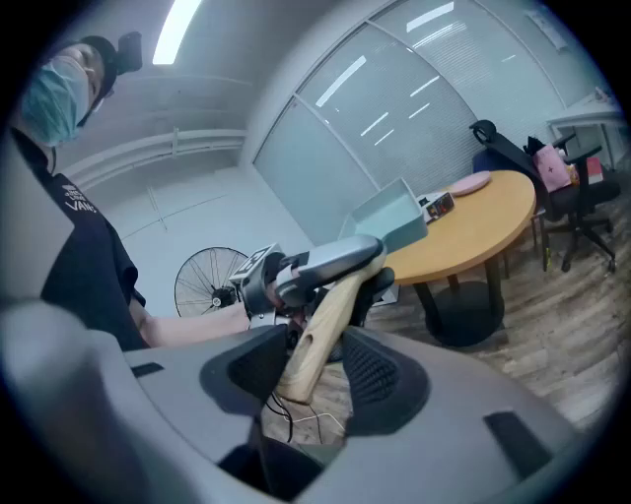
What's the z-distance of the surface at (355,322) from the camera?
about 0.141 m

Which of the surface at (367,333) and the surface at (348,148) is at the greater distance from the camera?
the surface at (348,148)

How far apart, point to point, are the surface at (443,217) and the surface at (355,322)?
about 0.656 m

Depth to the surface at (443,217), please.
about 0.510 m

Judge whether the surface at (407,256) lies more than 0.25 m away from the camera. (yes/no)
yes

